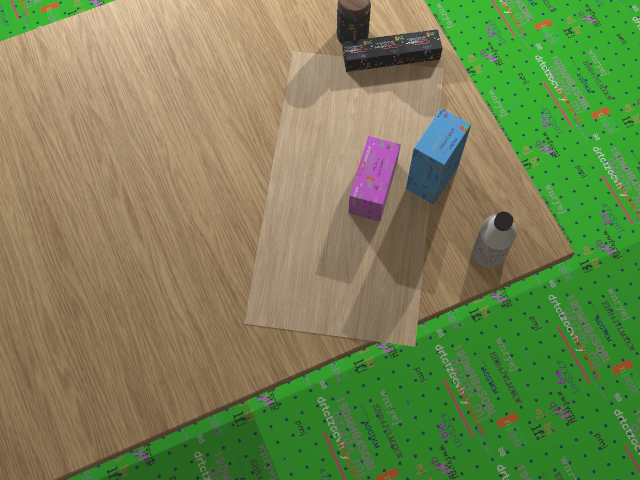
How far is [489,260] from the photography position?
1573 mm

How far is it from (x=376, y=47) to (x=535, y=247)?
48.8 centimetres

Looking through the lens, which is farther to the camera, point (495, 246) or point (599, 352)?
point (599, 352)

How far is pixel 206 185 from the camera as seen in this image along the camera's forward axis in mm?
1668

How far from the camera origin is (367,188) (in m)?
1.581

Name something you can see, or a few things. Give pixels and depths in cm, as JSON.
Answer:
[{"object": "bottle", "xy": [494, 240], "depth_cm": 150.5}]

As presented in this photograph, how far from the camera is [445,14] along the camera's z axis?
2.770m

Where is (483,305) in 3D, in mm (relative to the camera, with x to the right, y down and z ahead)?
(438, 176, 2415)

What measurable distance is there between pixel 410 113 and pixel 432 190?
0.196m

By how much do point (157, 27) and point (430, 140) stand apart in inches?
25.07

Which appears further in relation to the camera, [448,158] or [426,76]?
[426,76]

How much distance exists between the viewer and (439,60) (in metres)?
1.769

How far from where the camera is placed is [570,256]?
162.5cm

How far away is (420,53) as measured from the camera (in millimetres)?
1737

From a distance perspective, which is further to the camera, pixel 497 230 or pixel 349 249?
pixel 349 249

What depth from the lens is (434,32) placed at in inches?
68.72

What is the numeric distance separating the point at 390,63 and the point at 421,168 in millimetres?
296

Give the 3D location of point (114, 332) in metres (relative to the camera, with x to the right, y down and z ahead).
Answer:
(-0.356, 0.160, 1.562)
